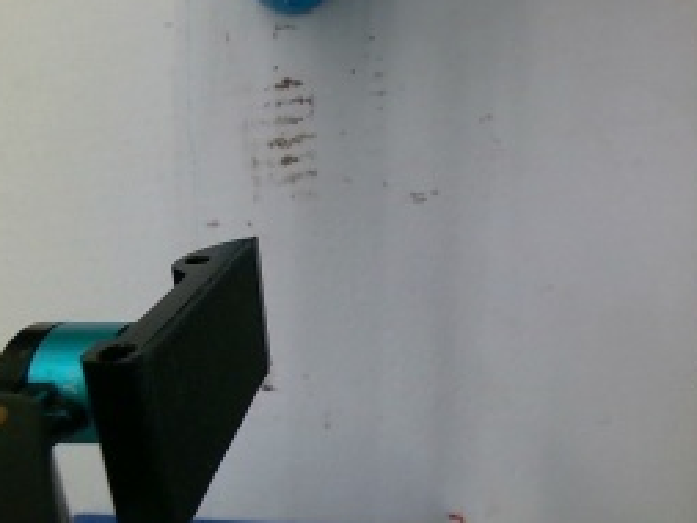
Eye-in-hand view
How far is the surface at (84, 499) beyond the surface at (604, 518) as seen from the camera? Report lengths in cm. Answer in JSON. -> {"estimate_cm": 8.3}
If you stretched a string from the surface at (466, 496) straight to the surface at (365, 202), how long would it be? Report lengths in cm. Answer in JSON. -> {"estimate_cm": 18.0}
I'm wondering how far the surface at (604, 518) is from the surface at (296, 323). Report lengths in cm. Answer in JSON. -> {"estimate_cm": 20.9}
Depth reading at the surface at (296, 323)? Report lengths in cm. Answer in JSON. -> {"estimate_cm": 36.3}
